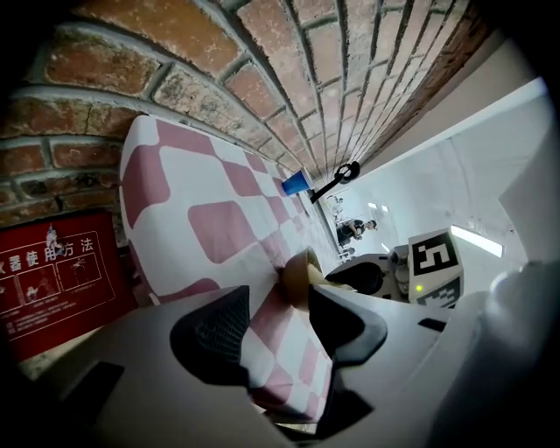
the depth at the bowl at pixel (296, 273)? ~16.5 cm.
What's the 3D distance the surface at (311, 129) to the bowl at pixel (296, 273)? ~35.4 cm.
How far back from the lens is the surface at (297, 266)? ~16.9 cm.
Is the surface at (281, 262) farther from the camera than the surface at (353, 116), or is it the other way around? The surface at (353, 116).
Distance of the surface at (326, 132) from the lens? ~35.7 cm.
